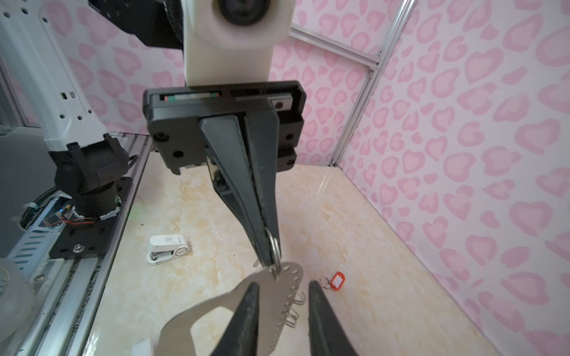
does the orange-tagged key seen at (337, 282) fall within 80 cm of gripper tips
yes
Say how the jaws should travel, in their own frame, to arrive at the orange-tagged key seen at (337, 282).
11.9 cm to the right, then 29.3 cm down, then 22.7 cm forward
